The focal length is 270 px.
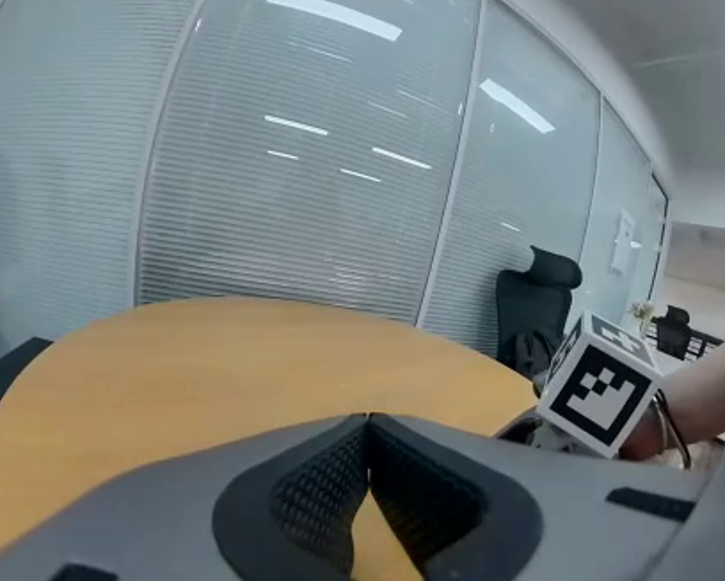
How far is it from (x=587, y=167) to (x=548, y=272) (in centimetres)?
84.3

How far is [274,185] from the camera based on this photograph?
81.3 centimetres

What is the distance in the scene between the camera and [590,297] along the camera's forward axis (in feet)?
4.897

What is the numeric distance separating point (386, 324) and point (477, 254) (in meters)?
0.532

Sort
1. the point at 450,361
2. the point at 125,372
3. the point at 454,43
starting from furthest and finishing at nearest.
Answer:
the point at 454,43 → the point at 450,361 → the point at 125,372

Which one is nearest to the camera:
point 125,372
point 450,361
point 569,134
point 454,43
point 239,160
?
point 125,372

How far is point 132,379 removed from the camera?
0.311m

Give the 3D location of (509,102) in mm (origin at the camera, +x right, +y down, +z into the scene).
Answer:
(664, -857, 974)

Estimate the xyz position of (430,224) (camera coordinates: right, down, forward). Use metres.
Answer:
(0.266, -0.257, 1.008)

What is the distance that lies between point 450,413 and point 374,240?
0.673 meters

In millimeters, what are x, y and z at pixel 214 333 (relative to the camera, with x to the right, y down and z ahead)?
(-324, 94, 541)

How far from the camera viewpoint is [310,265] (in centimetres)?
91.6

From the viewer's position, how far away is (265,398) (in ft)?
1.215

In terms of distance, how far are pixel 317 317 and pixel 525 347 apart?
845 mm

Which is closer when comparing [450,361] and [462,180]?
[450,361]

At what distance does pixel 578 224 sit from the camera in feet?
4.220

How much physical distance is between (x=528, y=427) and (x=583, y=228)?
1676mm

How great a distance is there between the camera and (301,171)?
82.6 centimetres

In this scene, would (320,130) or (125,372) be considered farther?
(320,130)

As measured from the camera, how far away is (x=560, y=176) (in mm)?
1163

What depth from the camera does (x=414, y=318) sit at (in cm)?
108.8

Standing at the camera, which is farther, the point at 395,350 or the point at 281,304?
the point at 281,304

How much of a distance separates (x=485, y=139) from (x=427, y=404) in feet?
3.543
